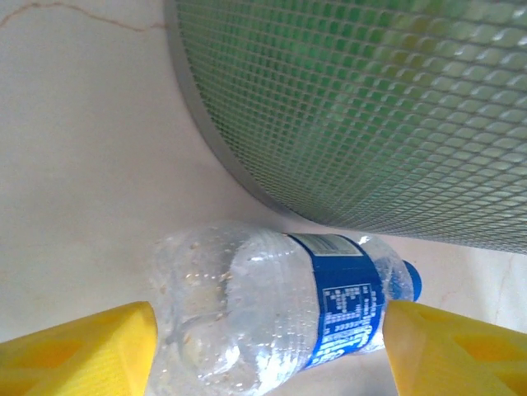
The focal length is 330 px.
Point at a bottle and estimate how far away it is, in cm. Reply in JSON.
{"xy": [258, 305], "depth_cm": 9.8}
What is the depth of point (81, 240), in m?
0.125
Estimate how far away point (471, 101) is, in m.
0.063
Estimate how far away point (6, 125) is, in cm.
11.4
